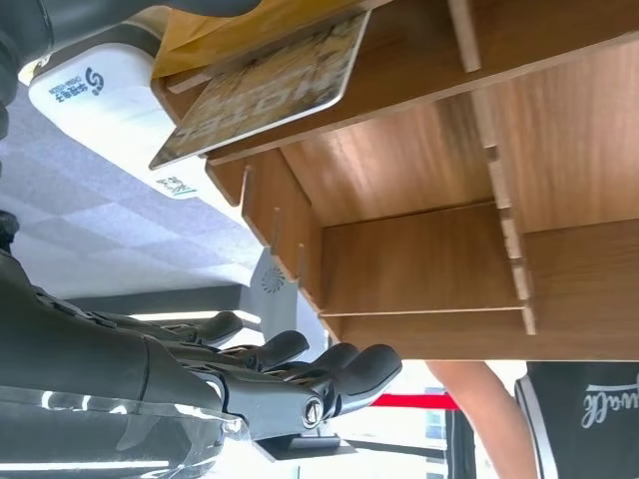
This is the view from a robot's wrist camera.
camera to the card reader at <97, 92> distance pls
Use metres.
around 0.194 metres
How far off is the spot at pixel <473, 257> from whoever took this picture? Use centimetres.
around 18.8 centimetres
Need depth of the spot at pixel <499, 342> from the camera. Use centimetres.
around 19.1 centimetres
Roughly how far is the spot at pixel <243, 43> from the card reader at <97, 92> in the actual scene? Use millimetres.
around 109 millimetres
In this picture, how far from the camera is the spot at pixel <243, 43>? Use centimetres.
around 12.4 centimetres
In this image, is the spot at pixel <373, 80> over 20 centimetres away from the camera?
no
